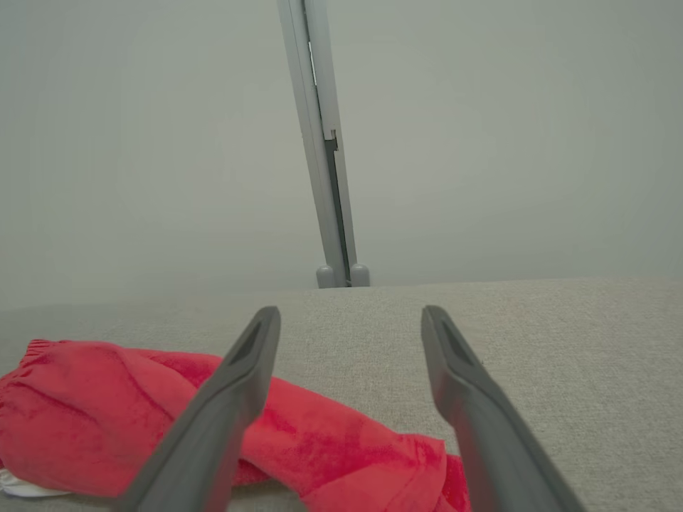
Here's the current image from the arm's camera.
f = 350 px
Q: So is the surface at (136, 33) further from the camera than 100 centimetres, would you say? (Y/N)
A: N
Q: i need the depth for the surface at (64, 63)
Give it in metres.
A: I'd estimate 0.639 metres.
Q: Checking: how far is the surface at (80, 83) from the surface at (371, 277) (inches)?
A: Roughly 25.6 inches in a straight line.
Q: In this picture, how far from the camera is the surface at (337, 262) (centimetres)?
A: I'd say 74.8 centimetres.
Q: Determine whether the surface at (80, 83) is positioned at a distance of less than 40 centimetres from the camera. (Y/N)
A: N
